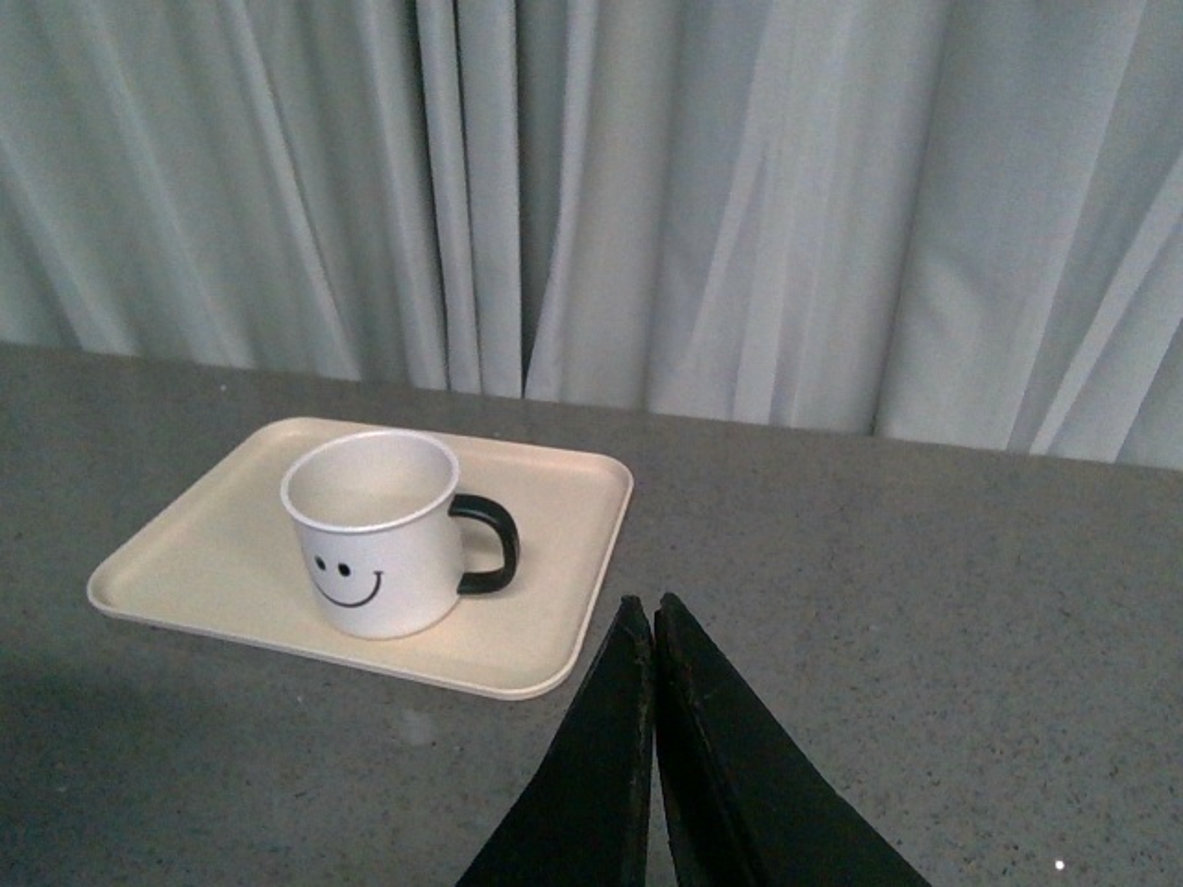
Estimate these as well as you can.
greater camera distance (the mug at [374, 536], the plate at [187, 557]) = the plate
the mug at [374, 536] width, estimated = 4 inches
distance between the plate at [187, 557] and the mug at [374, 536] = 8 inches
